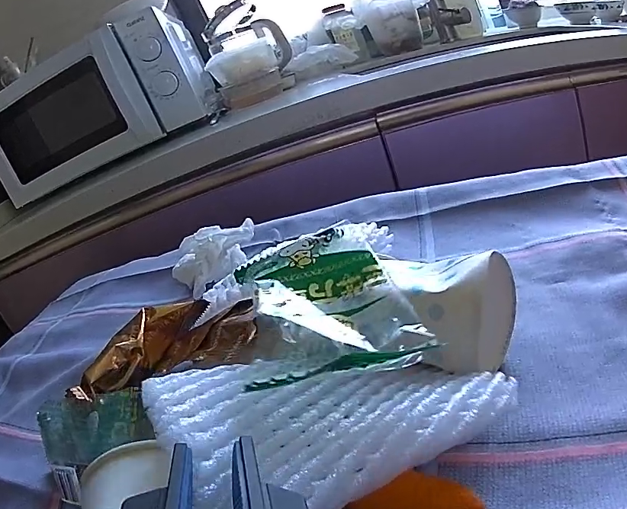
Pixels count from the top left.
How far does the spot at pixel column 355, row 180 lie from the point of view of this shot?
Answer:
66.4 cm
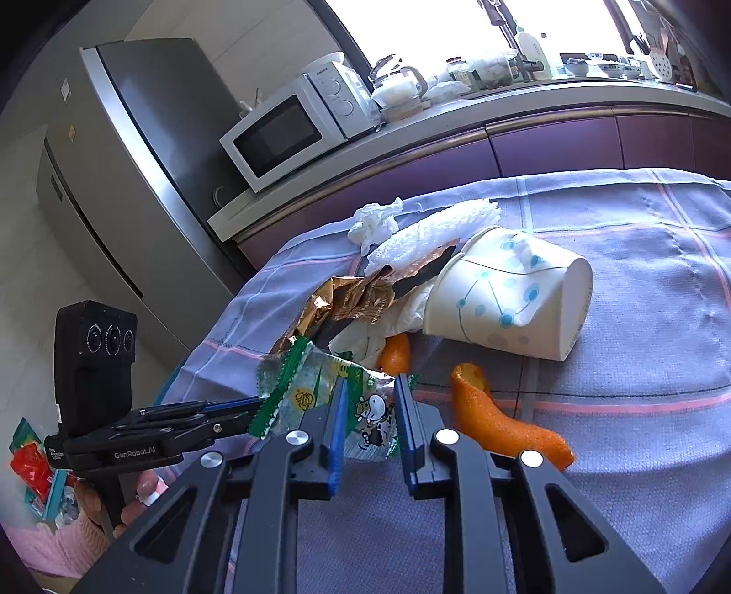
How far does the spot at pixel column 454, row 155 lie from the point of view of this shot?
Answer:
48.4 cm
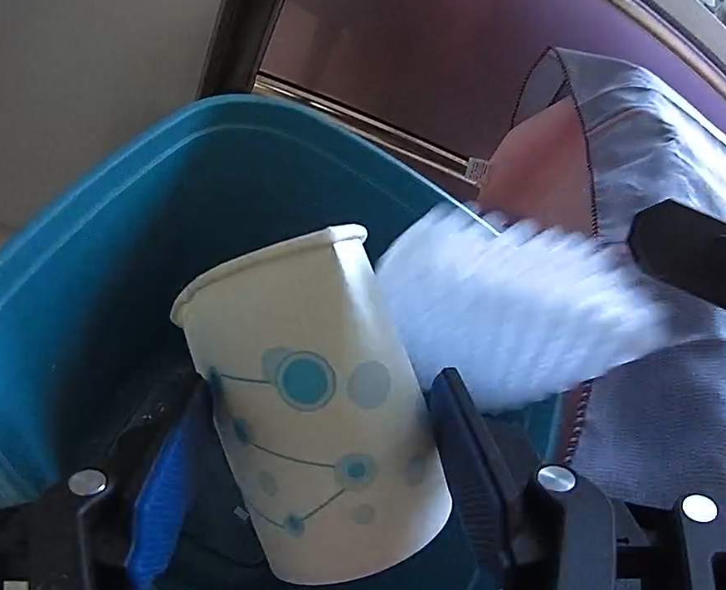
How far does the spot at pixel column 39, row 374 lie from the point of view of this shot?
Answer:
17.0 cm
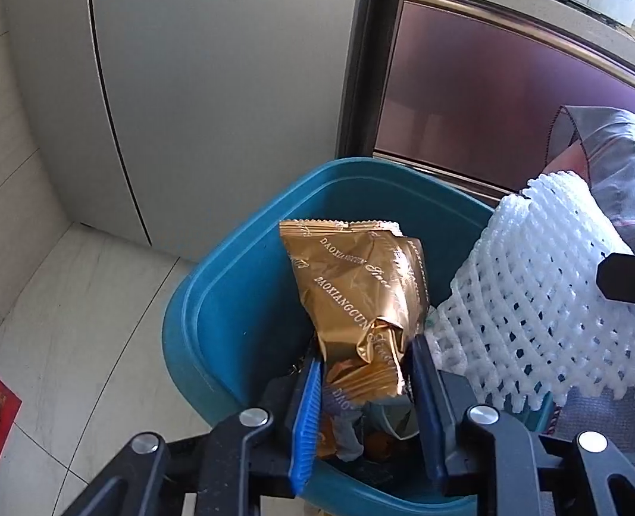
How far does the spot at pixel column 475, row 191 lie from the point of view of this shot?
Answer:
63.3 cm
